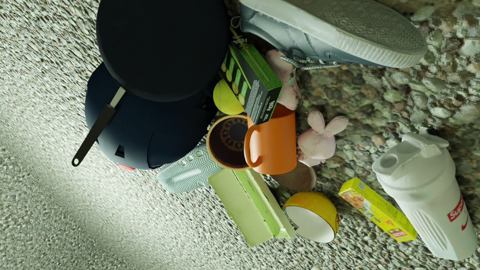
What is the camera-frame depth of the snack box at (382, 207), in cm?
62.1
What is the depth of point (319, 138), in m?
0.537
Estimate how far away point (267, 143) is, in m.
0.522
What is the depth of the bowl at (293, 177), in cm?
66.4
